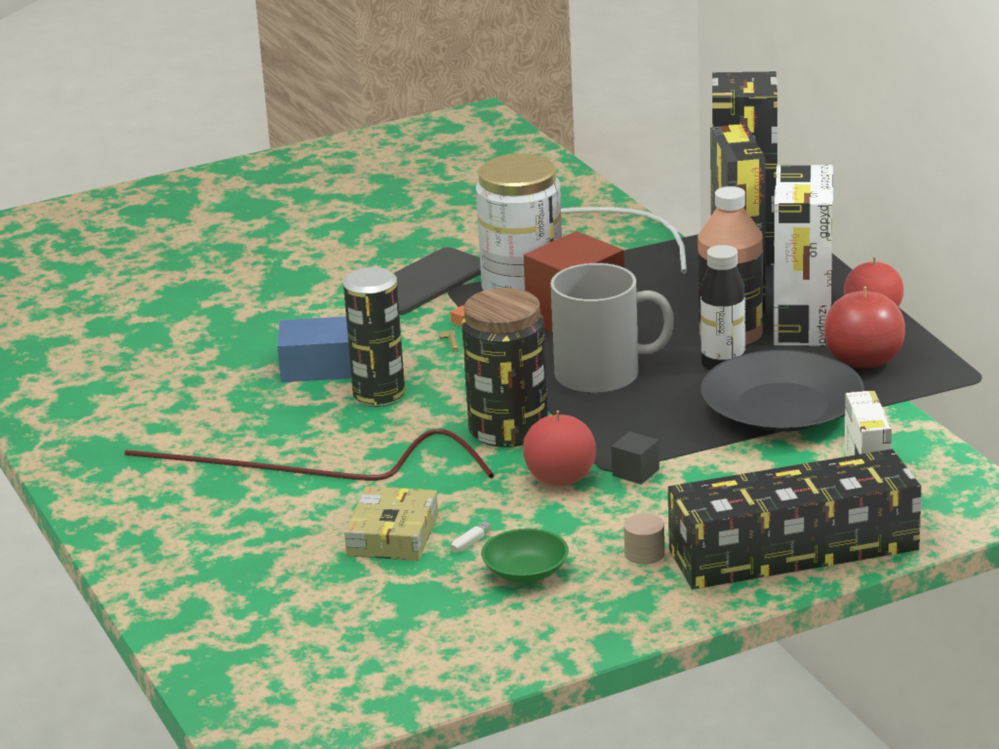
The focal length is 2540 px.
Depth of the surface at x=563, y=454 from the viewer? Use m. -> about 2.36 meters
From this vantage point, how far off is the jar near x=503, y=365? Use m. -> about 2.41 meters
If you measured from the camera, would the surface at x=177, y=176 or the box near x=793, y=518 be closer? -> the box near x=793, y=518
